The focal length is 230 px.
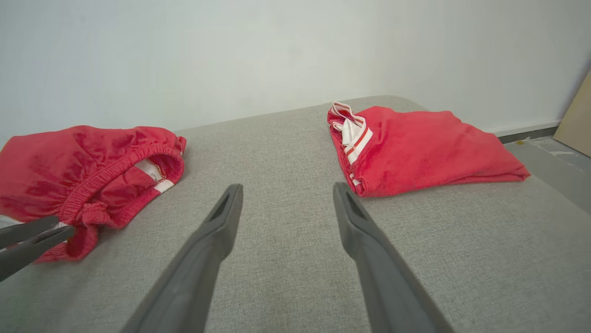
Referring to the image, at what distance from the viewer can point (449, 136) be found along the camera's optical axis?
277 millimetres

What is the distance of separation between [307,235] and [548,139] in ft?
3.914

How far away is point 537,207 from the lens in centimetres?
22.1

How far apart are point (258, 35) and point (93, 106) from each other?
0.485m

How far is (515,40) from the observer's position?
63.0cm

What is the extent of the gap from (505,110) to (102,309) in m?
1.128

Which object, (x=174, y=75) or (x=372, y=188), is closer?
(x=372, y=188)

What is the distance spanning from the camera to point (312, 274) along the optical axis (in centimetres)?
19.5

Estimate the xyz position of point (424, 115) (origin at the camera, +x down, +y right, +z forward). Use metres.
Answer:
(-0.097, 0.183, 0.323)

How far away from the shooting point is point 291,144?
1.139 feet

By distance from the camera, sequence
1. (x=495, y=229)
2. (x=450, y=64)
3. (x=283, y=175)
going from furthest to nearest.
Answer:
1. (x=450, y=64)
2. (x=283, y=175)
3. (x=495, y=229)

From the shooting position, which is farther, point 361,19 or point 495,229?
point 361,19

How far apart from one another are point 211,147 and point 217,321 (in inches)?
10.45

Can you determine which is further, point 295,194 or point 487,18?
point 487,18

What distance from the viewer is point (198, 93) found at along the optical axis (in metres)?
0.615

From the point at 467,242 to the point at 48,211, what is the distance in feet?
1.314

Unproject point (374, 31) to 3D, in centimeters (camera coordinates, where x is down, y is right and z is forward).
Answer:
(-39.4, 20.1, 58.1)

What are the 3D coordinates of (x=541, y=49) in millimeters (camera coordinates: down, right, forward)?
(-414, 758, 653)

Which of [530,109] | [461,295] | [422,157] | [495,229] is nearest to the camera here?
[461,295]

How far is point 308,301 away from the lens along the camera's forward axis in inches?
7.14

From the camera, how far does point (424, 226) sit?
0.216 metres

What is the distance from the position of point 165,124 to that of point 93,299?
0.566 meters

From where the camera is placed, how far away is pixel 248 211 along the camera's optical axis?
9.82 inches
